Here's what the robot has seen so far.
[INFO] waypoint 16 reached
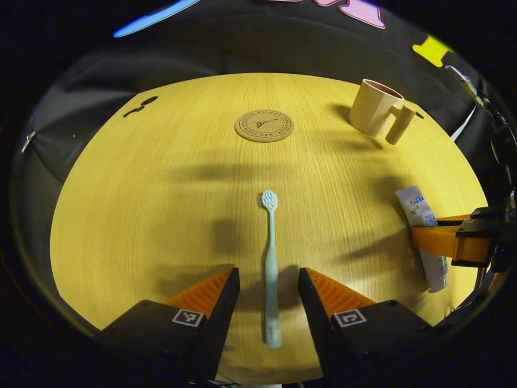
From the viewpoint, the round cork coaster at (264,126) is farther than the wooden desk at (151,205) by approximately 6.7 centimeters.
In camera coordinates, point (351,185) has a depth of 18.4 centimeters.
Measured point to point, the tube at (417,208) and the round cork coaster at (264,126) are 25.1 centimeters apart.
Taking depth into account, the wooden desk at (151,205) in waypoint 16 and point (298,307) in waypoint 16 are 19.7 centimeters apart.
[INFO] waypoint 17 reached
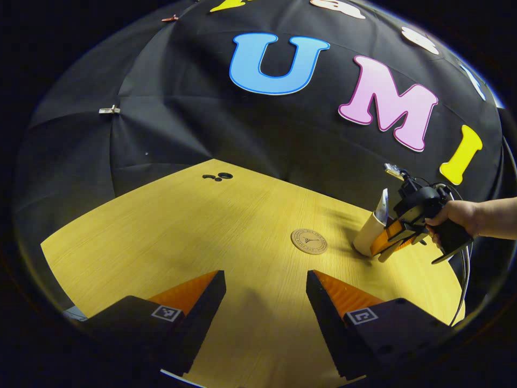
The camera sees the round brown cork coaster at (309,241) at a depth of 35.8 centimeters.
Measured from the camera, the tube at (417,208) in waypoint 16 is 14.4 centimeters away.
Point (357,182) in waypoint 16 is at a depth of 18.7 centimeters.
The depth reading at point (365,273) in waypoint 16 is 13.1 centimeters.
